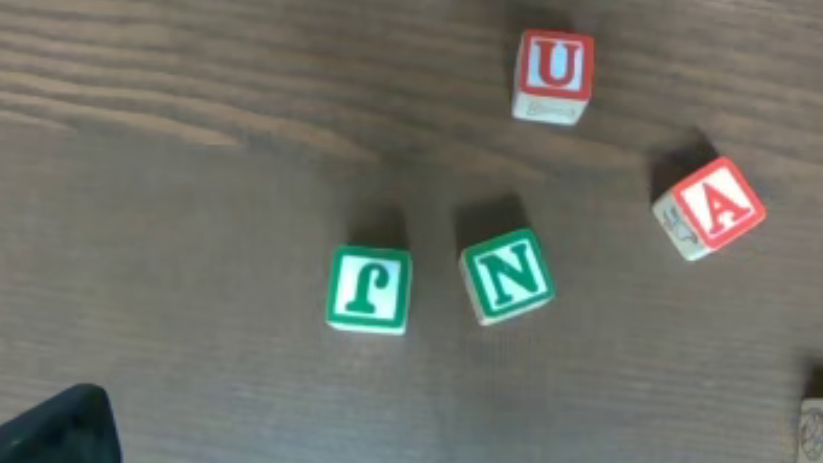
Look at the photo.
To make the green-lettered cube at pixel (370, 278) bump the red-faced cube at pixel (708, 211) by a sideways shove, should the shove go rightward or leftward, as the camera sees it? rightward
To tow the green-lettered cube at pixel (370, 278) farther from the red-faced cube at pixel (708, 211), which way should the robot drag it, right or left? left
